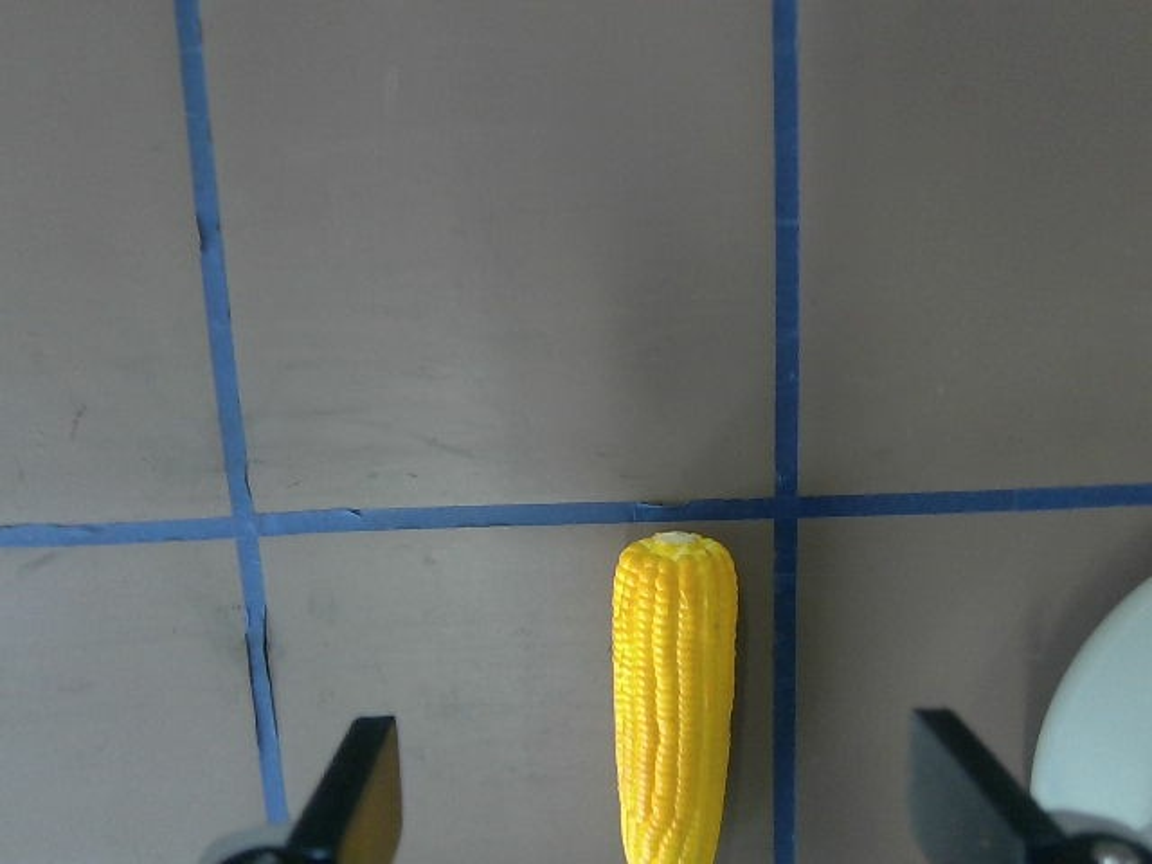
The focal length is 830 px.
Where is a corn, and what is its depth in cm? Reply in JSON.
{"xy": [674, 589], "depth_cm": 32.6}
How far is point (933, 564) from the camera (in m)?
0.364
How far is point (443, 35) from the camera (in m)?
0.333
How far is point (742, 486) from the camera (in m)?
0.362
